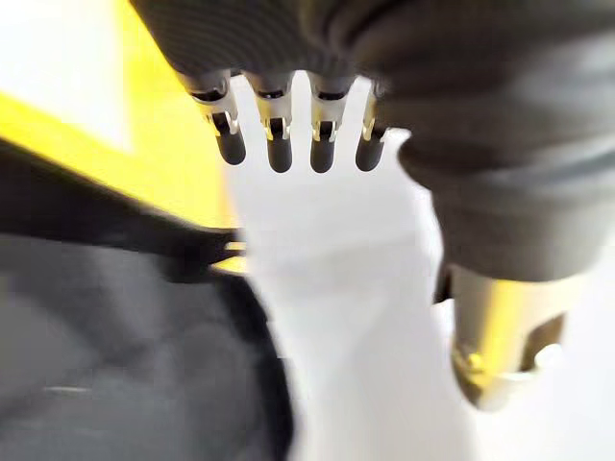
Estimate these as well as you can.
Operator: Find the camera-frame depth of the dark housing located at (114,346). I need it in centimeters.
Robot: ~11.5 centimeters
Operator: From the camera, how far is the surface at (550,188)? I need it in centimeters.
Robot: ~7.1 centimeters
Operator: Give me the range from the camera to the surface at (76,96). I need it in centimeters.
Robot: ~15.7 centimeters
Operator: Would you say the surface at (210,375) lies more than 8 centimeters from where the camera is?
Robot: Yes
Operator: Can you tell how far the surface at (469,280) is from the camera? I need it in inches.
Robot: ~4.1 inches
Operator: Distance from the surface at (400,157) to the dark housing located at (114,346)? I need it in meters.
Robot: ~0.129 meters
